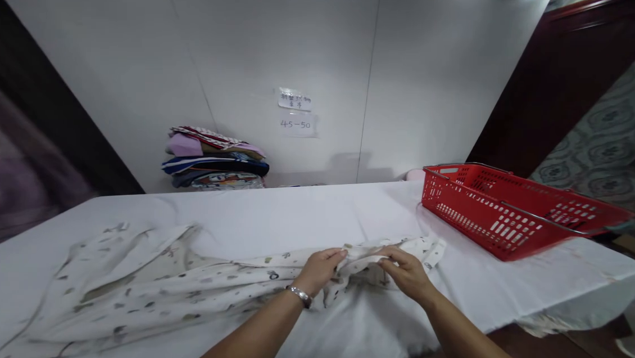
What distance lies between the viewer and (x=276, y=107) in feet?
3.97

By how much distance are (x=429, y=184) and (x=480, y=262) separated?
0.38 meters

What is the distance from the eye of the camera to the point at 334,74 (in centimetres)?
118.7

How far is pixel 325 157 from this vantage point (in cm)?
147.9

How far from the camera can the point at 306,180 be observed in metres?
1.59

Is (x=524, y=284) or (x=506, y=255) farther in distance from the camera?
(x=506, y=255)

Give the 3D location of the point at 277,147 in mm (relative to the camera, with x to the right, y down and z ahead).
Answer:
(-272, -293, 1334)

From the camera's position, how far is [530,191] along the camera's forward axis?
1.728 feet

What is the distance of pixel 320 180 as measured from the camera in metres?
1.63

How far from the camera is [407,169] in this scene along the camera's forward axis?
70.86 inches

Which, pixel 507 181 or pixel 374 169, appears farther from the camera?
pixel 374 169

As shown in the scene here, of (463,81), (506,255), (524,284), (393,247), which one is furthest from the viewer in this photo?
(463,81)

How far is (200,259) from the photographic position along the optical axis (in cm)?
49.6

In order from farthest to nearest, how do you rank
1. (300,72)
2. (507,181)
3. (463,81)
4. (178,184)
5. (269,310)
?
(463,81), (300,72), (178,184), (507,181), (269,310)

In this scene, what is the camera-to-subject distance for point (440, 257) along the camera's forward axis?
44.1cm

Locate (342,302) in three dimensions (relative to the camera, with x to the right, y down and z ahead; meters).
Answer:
(0.055, 0.362, 0.359)

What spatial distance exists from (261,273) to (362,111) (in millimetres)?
1428

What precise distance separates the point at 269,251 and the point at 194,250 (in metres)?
0.21

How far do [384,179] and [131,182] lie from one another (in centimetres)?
194.5

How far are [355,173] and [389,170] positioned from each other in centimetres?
42.1

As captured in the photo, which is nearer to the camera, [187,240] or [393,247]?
[393,247]

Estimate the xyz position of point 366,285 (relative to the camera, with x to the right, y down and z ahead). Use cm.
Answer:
(11.9, 34.2, 38.9)

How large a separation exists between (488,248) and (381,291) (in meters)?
0.42
